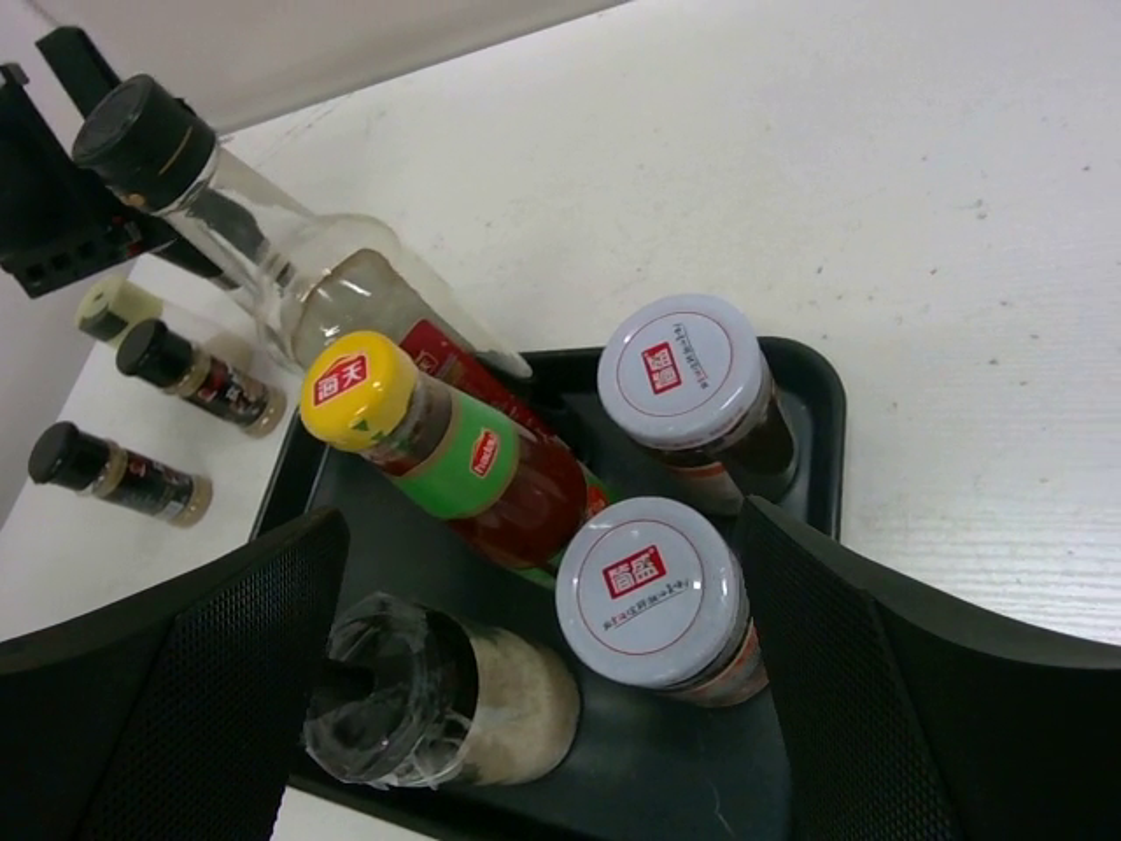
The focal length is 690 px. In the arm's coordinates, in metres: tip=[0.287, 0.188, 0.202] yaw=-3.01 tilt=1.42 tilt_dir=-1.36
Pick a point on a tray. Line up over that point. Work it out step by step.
Tray: pixel (655, 766)
Going straight down, the gripper lands at: (676, 612)
Offset right in the picture ≈ -0.045 m
Offset up in the picture ≈ -0.037 m
Picture right, in the arm's axes = (cos(yaw), sin(yaw)) = (cos(-3.01), sin(-3.01)) = (-0.991, -0.131)
Picture up, in the arm's axes = (-sin(yaw), cos(yaw)) = (0.131, -0.991)
Move = offset right × picture right + offset up × picture up = -0.045 × (-0.991, -0.131) + (-0.037) × (0.131, -0.991) = (0.040, 0.043) m
Goal = tip + move = (0.287, 0.188) + (0.040, 0.043) = (0.327, 0.231) m
Length of the move = √(0.040² + 0.043²) = 0.059 m
Lined up already (within 0.02 m)? 0.059 ≥ 0.02, so no
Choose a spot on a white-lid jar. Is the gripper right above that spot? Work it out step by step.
White-lid jar: pixel (652, 596)
Going straight down, the gripper lands at: (676, 612)
Offset right in the picture ≈ -0.007 m
Offset up in the picture ≈ 0.006 m
Picture right, in the arm's axes = (cos(yaw), sin(yaw)) = (cos(-3.01), sin(-3.01)) = (-0.991, -0.131)
Picture up, in the arm's axes = (-sin(yaw), cos(yaw)) = (0.131, -0.991)
Move = offset right × picture right + offset up × picture up = -0.007 × (-0.991, -0.131) + 0.006 × (0.131, -0.991) = (0.008, -0.005) m
Goal = tip + move = (0.287, 0.188) + (0.008, -0.005) = (0.295, 0.183) m
Length of the move = √(0.008² + (-0.005)²) = 0.009 m
Lined up (within 0.02 m)? 0.009 < 0.02, so yes
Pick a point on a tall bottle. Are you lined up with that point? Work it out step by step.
Tall bottle: pixel (324, 279)
Going straight down, the gripper lands at: (676, 612)
Offset right in the picture ≈ -0.078 m
Offset up in the picture ≈ 0.096 m
Picture right, in the arm's axes = (cos(yaw), sin(yaw)) = (cos(-3.01), sin(-3.01)) = (-0.991, -0.131)
Picture up, in the arm's axes = (-sin(yaw), cos(yaw)) = (0.131, -0.991)
Move = offset right × picture right + offset up × picture up = -0.078 × (-0.991, -0.131) + 0.096 × (0.131, -0.991) = (0.090, -0.085) m
Goal = tip + move = (0.287, 0.188) + (0.090, -0.085) = (0.377, 0.103) m
Length of the move = √(0.090² + (-0.085)²) = 0.124 m
Lined up (within 0.02 m)? 0.124 ≥ 0.02, so no
